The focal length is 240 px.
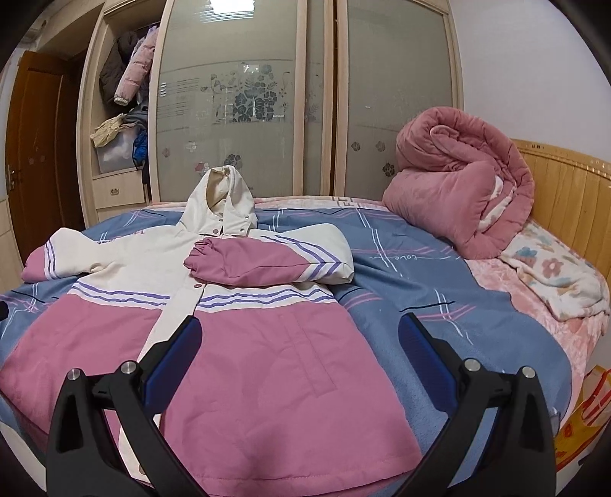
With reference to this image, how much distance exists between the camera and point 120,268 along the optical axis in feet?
1.290

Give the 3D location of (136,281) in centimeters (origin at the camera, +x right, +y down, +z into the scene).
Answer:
(-32.5, 6.2, 37.4)

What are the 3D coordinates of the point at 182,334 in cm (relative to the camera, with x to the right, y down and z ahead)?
(-5.4, 3.8, 9.2)

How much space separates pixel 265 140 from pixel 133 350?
107.1cm

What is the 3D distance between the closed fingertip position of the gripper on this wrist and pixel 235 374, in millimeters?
151

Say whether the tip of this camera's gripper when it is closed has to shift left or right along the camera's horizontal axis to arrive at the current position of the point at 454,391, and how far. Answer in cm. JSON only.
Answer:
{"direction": "right", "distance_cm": 5.0}

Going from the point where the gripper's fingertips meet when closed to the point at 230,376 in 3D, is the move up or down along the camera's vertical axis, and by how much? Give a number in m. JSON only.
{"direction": "down", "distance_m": 0.098}

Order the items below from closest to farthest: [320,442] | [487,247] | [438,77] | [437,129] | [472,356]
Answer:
1. [320,442]
2. [472,356]
3. [487,247]
4. [437,129]
5. [438,77]

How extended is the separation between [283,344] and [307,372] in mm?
50

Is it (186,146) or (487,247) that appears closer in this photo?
(487,247)

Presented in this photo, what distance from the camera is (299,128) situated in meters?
1.048

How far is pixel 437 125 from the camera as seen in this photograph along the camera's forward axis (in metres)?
0.662

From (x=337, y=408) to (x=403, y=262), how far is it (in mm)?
423

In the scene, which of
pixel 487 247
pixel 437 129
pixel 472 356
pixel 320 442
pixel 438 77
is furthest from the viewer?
pixel 438 77

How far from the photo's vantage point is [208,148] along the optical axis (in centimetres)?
103.2

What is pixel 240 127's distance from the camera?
1.014 metres

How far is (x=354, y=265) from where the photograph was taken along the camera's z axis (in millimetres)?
473

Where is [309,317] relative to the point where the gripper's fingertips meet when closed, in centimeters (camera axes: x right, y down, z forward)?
(0.9, 5.5, 18.3)

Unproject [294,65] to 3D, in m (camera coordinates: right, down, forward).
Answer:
(-0.039, -0.918, 0.905)

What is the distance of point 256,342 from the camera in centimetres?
26.5

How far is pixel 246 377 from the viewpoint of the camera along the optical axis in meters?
0.217

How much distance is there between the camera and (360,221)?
799 mm

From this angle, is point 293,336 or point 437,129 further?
point 437,129

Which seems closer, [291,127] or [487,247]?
[487,247]

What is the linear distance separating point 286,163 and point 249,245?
77.3 cm

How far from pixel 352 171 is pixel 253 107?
61.2cm

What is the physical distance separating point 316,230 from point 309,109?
33.35 inches
